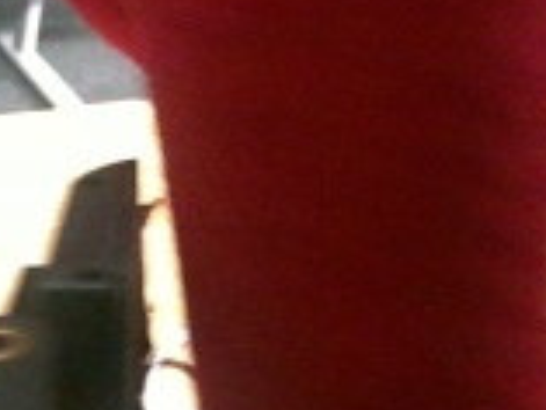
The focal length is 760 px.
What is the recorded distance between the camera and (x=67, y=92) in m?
1.735

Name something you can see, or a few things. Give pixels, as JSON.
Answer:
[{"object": "red cap", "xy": [363, 133]}]

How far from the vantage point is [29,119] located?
0.514 metres

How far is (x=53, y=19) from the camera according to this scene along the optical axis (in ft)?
6.837

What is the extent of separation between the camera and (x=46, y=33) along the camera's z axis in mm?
1996

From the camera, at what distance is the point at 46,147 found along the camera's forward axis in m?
0.490

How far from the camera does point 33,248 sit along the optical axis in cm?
40.0

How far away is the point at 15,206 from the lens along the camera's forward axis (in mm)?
427

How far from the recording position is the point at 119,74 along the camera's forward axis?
191.4 cm
